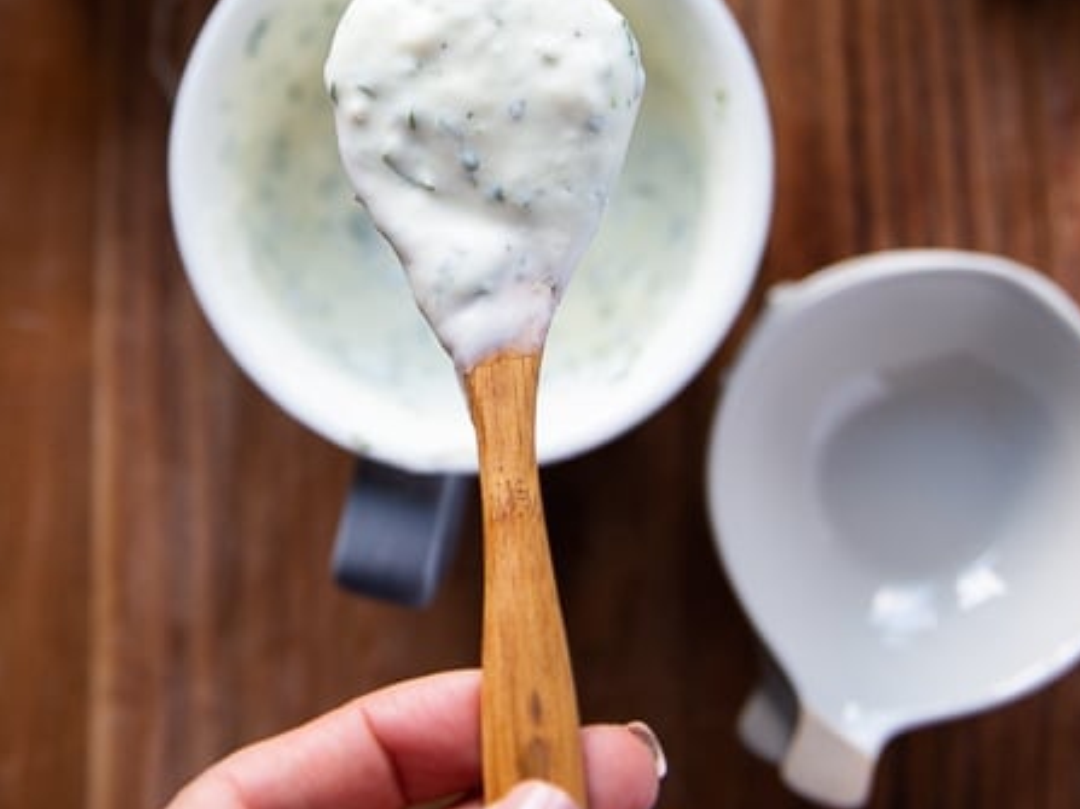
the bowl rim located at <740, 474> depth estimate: 0.565 m
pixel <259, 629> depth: 0.589 m
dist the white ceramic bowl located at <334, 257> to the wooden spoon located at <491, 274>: 0.098 m
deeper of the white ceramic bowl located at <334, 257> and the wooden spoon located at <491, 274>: the white ceramic bowl
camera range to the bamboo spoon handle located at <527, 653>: 0.465 m
